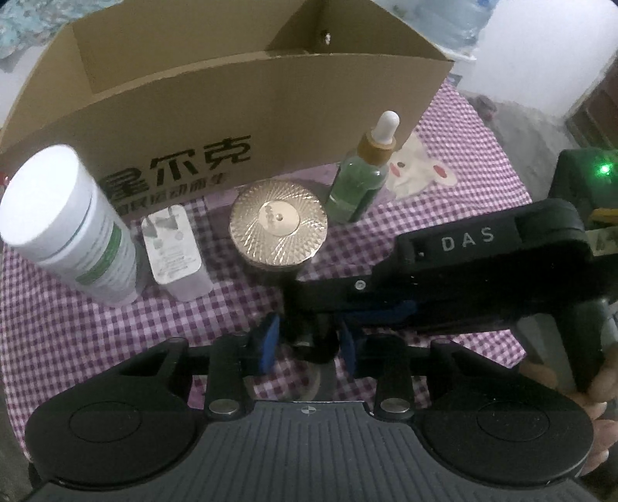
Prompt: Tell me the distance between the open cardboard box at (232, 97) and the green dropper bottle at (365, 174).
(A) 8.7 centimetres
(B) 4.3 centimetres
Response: (A) 8.7 centimetres

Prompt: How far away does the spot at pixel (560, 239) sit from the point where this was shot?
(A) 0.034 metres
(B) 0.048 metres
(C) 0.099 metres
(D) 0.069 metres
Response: (D) 0.069 metres

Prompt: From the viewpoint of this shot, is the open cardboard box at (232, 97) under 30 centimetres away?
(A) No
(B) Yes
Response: (B) Yes

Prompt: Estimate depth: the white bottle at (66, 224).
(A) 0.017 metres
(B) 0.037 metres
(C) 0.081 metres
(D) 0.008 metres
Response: (C) 0.081 metres

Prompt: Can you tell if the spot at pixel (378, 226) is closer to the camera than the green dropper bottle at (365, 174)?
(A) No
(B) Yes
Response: (A) No

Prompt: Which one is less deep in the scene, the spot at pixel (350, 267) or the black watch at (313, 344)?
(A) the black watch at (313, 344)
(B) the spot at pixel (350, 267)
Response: (A) the black watch at (313, 344)

